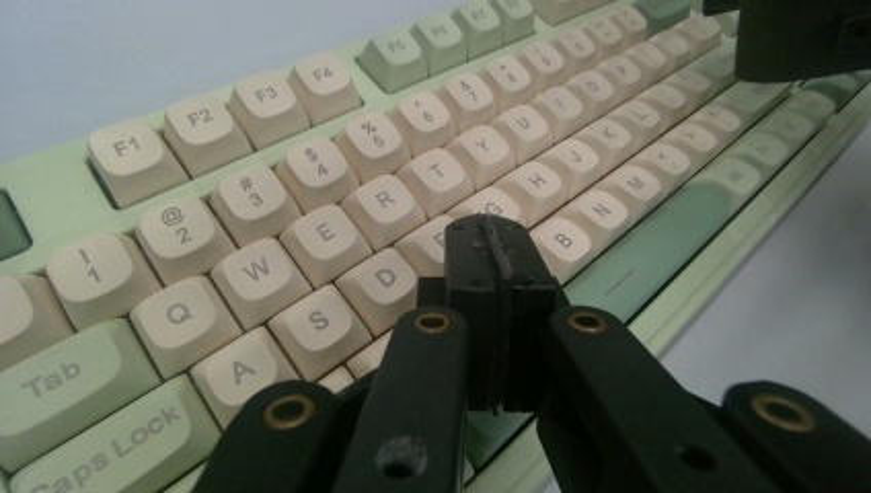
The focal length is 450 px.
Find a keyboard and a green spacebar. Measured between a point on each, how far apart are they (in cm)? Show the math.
Keyboard: pixel (222, 231), depth ≈ 10.8 cm
Green spacebar: pixel (627, 274), depth ≈ 12.1 cm
Gap in the image plane ≈ 10.5 cm
Depth gap = 12.1 - 10.8 = 1.3 cm
Distance = √(gap in the image plane² + depth gap²) = √(10.5² + 1.3²) = 10.6 cm
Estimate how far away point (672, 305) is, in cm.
12.6
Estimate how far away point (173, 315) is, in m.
0.095
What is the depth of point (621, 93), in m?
0.167
